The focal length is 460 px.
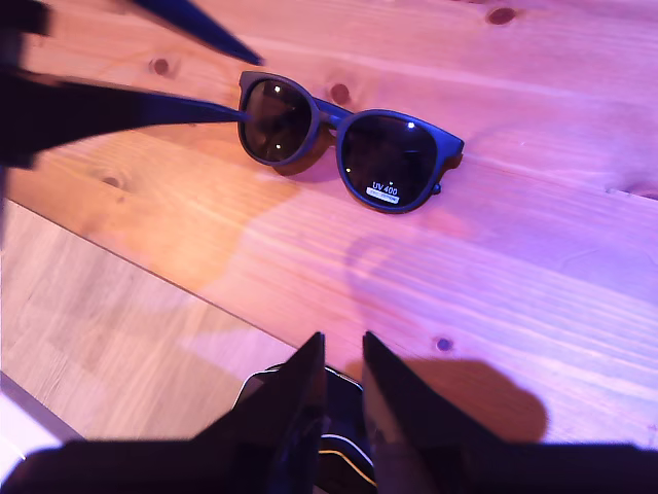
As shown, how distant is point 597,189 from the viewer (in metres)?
0.22

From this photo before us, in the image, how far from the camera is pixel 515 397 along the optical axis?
20.7cm

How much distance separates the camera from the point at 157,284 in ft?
0.98

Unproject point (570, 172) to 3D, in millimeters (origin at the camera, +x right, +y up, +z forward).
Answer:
(114, 38, 229)

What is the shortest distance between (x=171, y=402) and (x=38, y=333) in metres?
0.13

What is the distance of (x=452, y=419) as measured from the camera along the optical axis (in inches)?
3.34

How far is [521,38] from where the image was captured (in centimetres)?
25.9

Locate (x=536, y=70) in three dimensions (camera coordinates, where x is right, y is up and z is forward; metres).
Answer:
(0.107, 0.096, 0.251)

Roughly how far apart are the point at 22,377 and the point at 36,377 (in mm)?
16

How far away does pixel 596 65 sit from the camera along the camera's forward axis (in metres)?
0.24

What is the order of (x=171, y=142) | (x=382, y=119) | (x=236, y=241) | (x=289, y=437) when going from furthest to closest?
1. (x=171, y=142)
2. (x=236, y=241)
3. (x=382, y=119)
4. (x=289, y=437)

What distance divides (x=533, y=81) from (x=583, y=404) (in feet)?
0.54

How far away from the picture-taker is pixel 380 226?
255mm

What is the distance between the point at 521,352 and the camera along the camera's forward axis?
21.2 centimetres

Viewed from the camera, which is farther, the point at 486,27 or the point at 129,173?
the point at 129,173

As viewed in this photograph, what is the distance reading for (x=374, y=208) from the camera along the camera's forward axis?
0.852 feet

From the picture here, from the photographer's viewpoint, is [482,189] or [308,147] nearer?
[482,189]

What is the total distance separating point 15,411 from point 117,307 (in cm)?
9.2

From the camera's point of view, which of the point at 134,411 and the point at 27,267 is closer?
the point at 134,411

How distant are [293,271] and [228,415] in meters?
0.18

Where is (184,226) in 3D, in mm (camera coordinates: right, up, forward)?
(-99, 15, 304)

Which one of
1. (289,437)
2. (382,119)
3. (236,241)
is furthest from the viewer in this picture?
(236,241)

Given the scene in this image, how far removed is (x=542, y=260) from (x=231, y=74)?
0.24m
